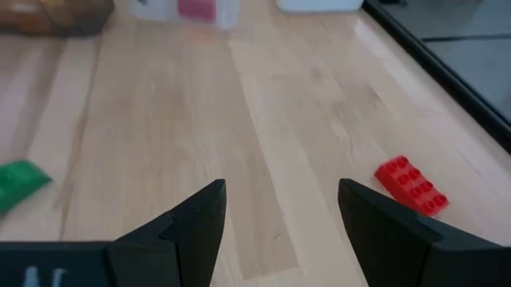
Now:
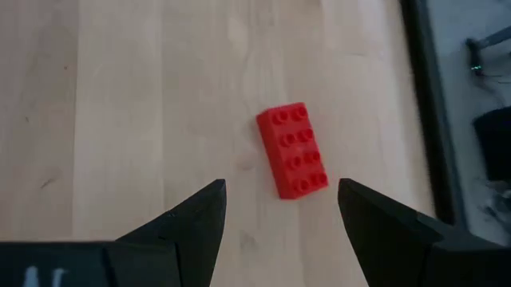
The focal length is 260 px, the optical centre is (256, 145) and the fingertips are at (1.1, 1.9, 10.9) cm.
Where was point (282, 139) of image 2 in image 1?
[400, 179]
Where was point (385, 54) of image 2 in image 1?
[441, 111]
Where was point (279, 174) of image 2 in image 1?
[410, 202]
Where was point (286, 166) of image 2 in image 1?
[412, 196]
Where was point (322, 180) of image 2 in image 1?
[442, 199]
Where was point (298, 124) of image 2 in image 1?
[406, 168]
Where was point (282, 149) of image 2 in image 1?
[403, 186]
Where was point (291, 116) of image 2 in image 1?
[399, 164]
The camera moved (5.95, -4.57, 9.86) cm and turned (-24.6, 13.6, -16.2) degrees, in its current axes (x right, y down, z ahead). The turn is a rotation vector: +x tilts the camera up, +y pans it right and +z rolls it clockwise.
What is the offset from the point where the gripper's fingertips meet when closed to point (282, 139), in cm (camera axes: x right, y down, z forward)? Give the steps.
Same point in image 1: (400, 179)
Lens distortion: small
With the camera's turn undone = (400, 179) rotated by (24.6, -13.6, 16.2) degrees = (330, 96)
Parallax in x = 330 − 282 = 48 px
Pixels from centre = 330 − 256 = 74 px
Depth = (focal length × move right − pixels from centre × move ahead) / parallax = (260 × 5.95 − 74 × 9.86) / 48 = (1547 − 729.64) / 48 = 817.36 / 48 = 17.0 cm
Right of the camera = (x − centre x) × depth / focal length = (282 − 256) × 17.0 / 260 = 1.7 cm
Down from the camera = (y − centre y) × depth / focal length = (139 − 145) × 17.0 / 260 = -0.4 cm
From the fingertips = (right, down, depth) − fingertips = (1.7, -0.4, 17.0) − (1.1, 1.9, 10.9) = (0.6, -2.3, 6.1) cm
Between the fingers? no
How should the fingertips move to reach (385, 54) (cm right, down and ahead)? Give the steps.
Same point in image 1: (441, 111)
Lens distortion: small
With the camera's turn undone = (441, 111) rotated by (24.6, -13.6, 16.2) degrees = (392, 45)
Parallax in y = 45 − 54 = -9 px, too small to triangulate
Estimated depth ≈ 25.5 cm
Right of the camera = (x − centre x) × depth / focal length = (385 − 256) × 25.5 / 260 = 12.7 cm
Down from the camera = (y − centre y) × depth / focal length = (54 − 145) × 25.5 / 260 = -8.9 cm
From the fingertips = (right, down, depth) − fingertips = (12.7, -8.9, 25.5) − (1.1, 1.9, 10.9) = (11.6, -10.8, 14.6) cm
Between the fingers? no
